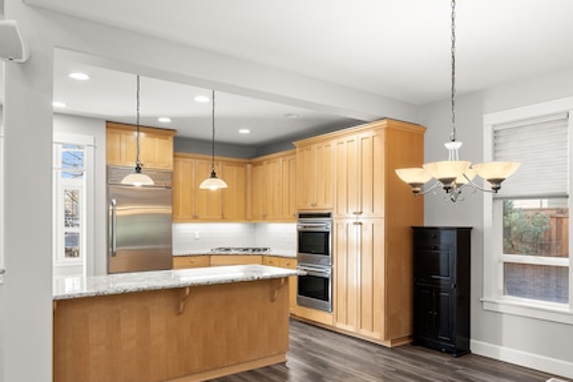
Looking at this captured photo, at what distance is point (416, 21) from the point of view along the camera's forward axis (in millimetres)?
3048

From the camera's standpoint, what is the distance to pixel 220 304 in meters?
3.84

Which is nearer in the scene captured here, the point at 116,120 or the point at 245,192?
the point at 116,120

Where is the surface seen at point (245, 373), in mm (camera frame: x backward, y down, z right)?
(-3901, 1655, -373)

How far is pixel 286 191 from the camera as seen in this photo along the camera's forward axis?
22.3 feet

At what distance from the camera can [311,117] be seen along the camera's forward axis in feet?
19.0

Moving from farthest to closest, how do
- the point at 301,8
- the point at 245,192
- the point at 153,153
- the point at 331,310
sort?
the point at 245,192 > the point at 153,153 > the point at 331,310 > the point at 301,8

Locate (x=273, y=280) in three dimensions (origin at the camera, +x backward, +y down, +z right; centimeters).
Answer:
(-419, 86, -13)

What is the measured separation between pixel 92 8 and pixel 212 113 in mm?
2690

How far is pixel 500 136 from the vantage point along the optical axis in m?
4.48

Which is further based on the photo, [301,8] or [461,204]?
[461,204]

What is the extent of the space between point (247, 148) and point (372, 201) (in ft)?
11.8

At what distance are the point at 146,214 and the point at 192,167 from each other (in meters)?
1.25

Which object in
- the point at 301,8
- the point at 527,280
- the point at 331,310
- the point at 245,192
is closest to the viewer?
the point at 301,8

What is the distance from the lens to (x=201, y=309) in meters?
3.73

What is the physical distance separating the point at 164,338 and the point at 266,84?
229 cm

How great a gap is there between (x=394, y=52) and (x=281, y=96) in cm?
104

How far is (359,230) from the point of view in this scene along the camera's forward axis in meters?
5.00

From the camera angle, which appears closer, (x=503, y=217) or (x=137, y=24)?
(x=137, y=24)

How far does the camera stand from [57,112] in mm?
5568

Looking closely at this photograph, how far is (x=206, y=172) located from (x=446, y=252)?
13.5 feet

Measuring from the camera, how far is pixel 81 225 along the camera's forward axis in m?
5.78

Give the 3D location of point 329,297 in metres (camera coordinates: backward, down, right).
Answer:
(-5.41, 1.34, 0.53)
